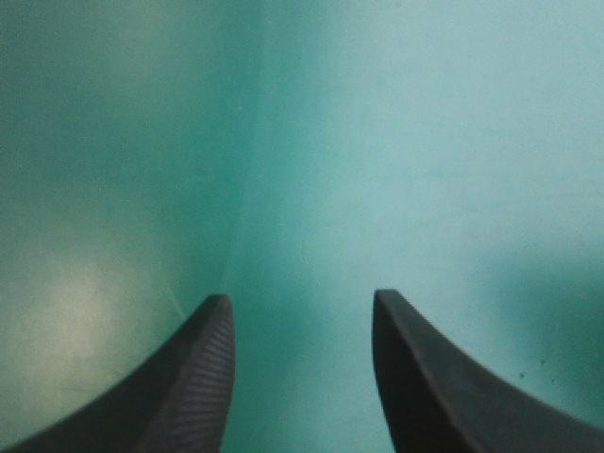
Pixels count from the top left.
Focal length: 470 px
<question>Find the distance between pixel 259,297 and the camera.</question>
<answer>Roughly 24.9 cm</answer>
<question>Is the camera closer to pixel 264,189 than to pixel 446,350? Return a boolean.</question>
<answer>False</answer>
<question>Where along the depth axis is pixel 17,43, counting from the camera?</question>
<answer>Roughly 26.7 cm</answer>
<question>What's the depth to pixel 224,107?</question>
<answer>Roughly 26.6 cm</answer>
